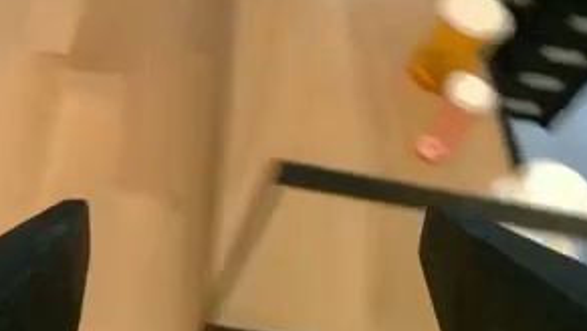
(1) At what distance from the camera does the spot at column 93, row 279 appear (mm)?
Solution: 379 millimetres
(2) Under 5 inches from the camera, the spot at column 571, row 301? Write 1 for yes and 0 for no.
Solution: 1
